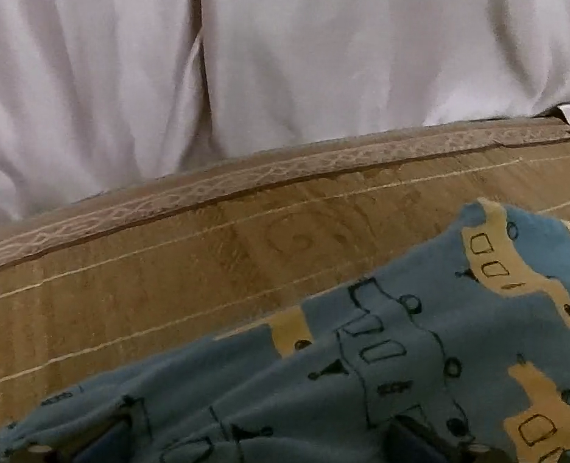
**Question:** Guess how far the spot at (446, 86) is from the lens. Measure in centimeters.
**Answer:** 41.3cm

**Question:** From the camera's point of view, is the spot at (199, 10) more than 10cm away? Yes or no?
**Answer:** yes

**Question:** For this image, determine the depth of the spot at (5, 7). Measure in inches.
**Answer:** 9.4in

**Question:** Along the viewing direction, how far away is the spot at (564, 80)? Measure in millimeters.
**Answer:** 428mm

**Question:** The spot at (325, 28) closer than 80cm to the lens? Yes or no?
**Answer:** yes

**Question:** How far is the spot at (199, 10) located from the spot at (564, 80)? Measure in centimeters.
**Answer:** 39.9cm

